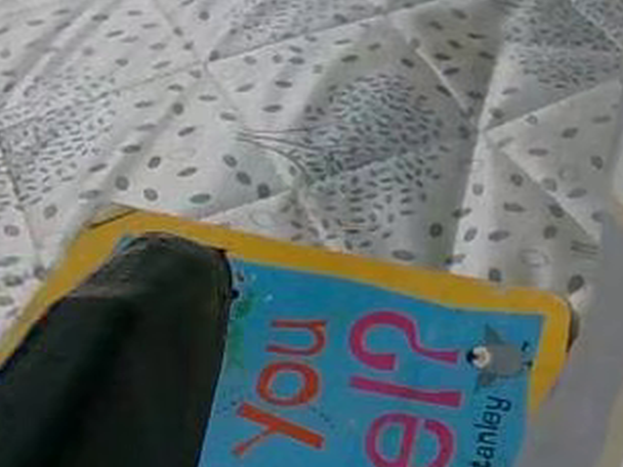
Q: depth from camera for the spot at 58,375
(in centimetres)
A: around 6.9 centimetres
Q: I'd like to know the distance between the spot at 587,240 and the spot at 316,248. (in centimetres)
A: around 10.6 centimetres
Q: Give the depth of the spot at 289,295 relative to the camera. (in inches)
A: around 12.2 inches
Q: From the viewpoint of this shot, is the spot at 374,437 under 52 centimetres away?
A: yes
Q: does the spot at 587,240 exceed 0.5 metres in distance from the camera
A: no
